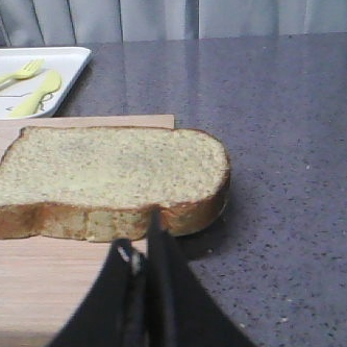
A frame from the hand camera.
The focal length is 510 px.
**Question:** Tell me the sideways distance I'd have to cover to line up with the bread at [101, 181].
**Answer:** 2 centimetres to the left, roughly.

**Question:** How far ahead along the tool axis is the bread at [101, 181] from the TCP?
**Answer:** Something like 16 centimetres.

